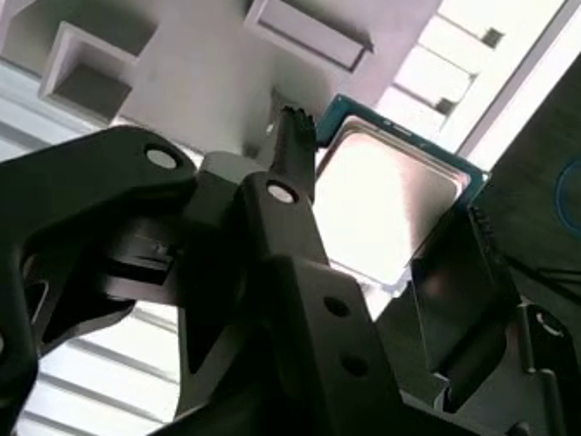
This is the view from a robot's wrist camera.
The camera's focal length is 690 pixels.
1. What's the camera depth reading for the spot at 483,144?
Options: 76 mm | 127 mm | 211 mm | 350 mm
350 mm
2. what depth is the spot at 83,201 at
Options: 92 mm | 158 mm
92 mm
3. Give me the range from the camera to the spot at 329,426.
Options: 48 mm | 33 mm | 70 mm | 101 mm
70 mm
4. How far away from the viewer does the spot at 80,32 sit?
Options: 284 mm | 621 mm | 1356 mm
284 mm
